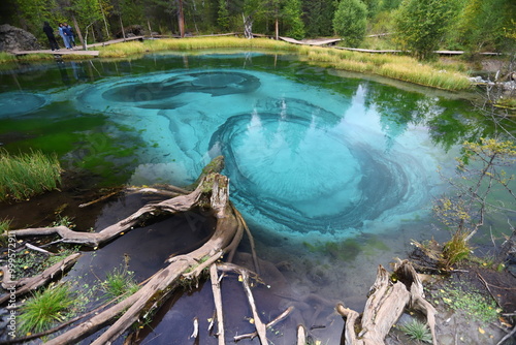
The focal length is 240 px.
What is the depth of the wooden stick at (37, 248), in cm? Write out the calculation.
Edges: (24, 243), (53, 254)
Real size: about 33.0 cm
Size in the image = sqrt((53 - 24)^2 + (254 - 243)^2) = 31 px
Depth = focal length * real size / size in the image = 240 * 33.0 / 31 = 255.5 cm
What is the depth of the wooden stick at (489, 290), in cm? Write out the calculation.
Edges: (477, 272), (500, 308)
Real size: about 41.3 cm
Size in the image = sqrt((500 - 477)^2 + (308 - 272)^2) = 43 px
Depth = focal length * real size / size in the image = 240 * 41.3 / 43 = 230.5 cm
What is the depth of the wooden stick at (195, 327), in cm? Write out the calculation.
Edges: (197, 318), (193, 338)
Real size: about 17.7 cm
Size in the image = sqrt((197 - 193)^2 + (338 - 318)^2) = 20 px
Depth = focal length * real size / size in the image = 240 * 17.7 / 20 = 212.4 cm
